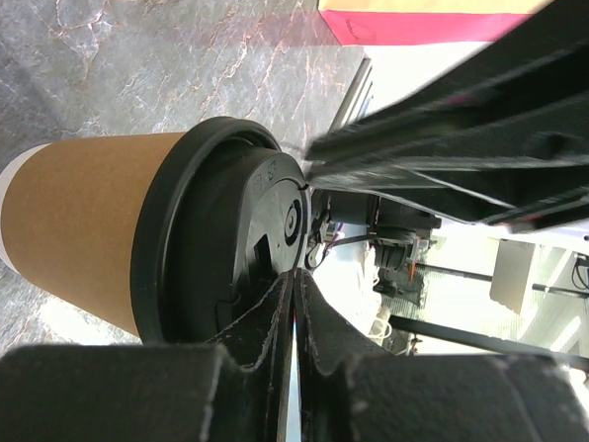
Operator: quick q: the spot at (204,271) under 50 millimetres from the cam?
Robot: no
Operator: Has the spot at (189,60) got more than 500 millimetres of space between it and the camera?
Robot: no
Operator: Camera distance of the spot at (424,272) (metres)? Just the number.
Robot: 4.350
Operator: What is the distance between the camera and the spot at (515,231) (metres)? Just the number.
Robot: 0.168
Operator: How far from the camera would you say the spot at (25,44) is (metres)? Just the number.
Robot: 0.148
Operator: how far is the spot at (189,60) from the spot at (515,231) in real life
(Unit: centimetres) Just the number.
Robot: 20.3
